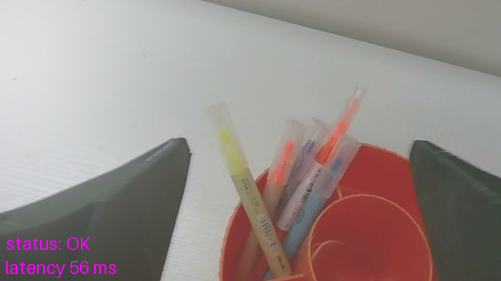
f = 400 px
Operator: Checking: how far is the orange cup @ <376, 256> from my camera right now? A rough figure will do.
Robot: 0.26 m.
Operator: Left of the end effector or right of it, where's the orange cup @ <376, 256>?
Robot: Right.
